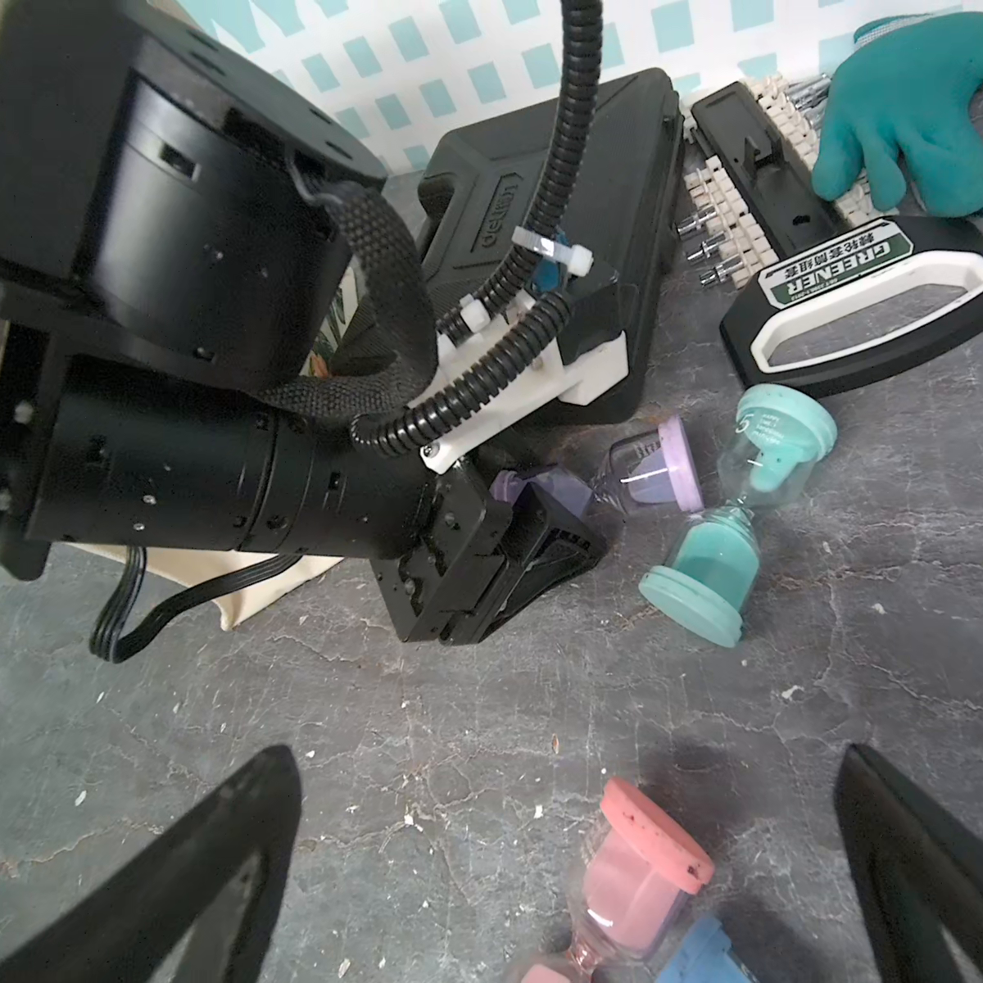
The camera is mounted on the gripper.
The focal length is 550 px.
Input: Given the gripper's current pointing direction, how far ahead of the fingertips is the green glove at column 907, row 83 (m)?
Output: 0.320 metres
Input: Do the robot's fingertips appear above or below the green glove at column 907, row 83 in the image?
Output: below
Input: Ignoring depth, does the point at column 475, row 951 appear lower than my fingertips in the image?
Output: yes
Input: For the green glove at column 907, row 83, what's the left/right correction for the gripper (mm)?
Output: right by 193 millimetres
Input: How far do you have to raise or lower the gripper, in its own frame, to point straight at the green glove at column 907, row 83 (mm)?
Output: up by 136 millimetres
